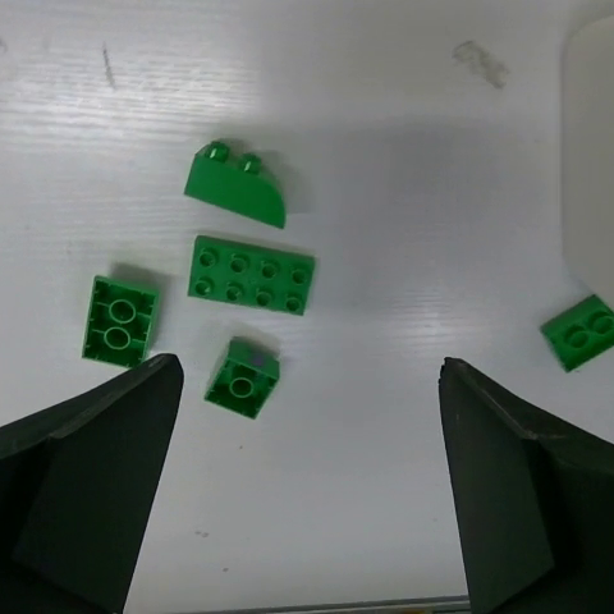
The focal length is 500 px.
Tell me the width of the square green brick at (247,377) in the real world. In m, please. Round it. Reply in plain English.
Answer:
The square green brick at (247,377) has a width of 0.03 m.
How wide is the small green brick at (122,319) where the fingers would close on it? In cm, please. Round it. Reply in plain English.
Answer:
The physical width of the small green brick at (122,319) comes out to 3 cm.
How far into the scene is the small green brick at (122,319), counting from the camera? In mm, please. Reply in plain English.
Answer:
Looking through the camera, the small green brick at (122,319) is about 257 mm away.
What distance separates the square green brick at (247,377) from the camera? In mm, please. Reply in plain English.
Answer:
Looking through the camera, the square green brick at (247,377) is about 276 mm away.
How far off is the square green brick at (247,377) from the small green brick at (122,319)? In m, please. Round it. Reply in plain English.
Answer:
As the crow flies, the small green brick at (122,319) to the square green brick at (247,377) is 0.07 m.
